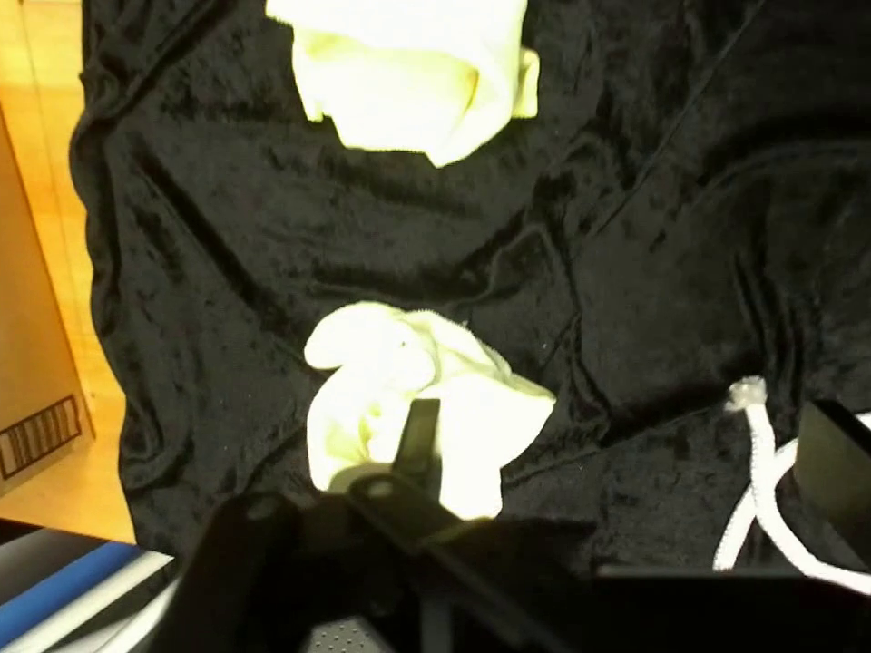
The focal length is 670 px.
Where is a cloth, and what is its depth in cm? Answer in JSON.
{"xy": [424, 57], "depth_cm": 37.4}
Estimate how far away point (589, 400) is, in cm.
46.8
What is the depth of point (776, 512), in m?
0.447
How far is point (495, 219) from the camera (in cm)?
44.3
